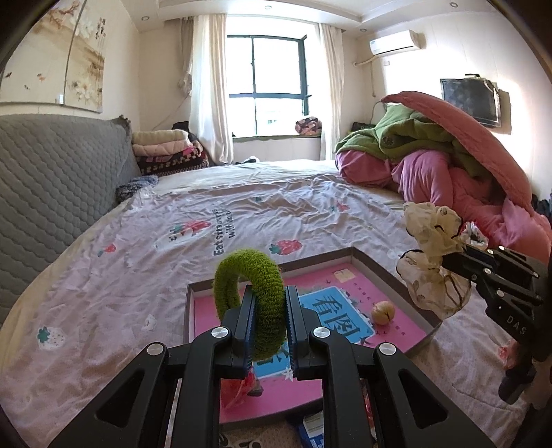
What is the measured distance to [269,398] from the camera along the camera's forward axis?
176 millimetres

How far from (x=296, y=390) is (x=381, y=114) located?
364.9 centimetres

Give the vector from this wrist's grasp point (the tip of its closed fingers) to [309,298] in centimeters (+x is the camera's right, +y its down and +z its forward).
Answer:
(5.7, 6.1, 18.4)

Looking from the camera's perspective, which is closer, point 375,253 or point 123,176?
point 375,253

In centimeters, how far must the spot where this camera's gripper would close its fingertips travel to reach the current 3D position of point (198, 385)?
8.3

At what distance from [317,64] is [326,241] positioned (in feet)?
11.32

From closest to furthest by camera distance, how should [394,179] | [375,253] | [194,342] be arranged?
[194,342], [375,253], [394,179]

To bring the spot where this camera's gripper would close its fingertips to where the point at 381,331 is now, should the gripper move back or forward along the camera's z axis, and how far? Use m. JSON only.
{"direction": "forward", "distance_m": 0.106}

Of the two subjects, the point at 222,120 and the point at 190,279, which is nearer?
the point at 190,279

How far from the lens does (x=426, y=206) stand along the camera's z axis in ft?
0.52

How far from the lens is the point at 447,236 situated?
13.8cm

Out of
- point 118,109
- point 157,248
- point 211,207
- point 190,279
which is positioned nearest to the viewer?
point 190,279

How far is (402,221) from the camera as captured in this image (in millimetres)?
499

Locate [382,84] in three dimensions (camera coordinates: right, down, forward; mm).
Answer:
(1680, -2339, 2324)

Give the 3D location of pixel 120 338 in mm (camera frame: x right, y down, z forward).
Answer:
(-223, 150, 225)

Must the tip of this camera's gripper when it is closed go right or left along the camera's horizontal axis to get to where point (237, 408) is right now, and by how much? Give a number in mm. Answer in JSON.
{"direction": "left", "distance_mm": 36}

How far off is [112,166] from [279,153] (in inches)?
90.28

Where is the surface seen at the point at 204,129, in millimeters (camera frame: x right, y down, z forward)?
(-826, -1293, 2240)

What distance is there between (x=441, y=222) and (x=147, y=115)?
9.704ft

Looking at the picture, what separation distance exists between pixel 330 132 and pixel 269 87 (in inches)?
54.09

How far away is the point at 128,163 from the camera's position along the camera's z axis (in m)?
1.25

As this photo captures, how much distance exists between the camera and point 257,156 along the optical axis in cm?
279.5

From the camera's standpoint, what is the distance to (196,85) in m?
1.98

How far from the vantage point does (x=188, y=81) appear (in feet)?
6.43

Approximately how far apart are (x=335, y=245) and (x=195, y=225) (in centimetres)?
37.7

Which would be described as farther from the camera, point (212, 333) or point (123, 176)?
point (123, 176)

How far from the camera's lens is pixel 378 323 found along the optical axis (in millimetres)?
241
